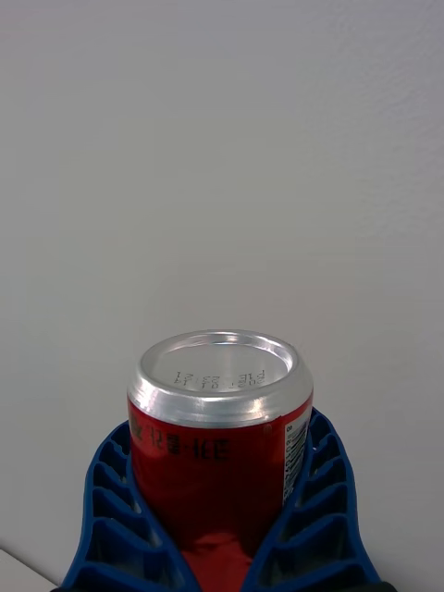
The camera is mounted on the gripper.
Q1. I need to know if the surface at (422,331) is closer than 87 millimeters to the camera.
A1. no

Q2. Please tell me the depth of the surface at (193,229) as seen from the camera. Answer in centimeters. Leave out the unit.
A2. 23.1

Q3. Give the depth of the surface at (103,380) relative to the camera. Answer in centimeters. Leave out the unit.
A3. 30.2

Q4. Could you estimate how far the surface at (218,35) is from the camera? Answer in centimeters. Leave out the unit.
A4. 20.0

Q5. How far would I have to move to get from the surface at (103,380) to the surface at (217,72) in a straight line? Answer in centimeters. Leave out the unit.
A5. 23.9

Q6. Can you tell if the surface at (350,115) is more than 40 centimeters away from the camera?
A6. no

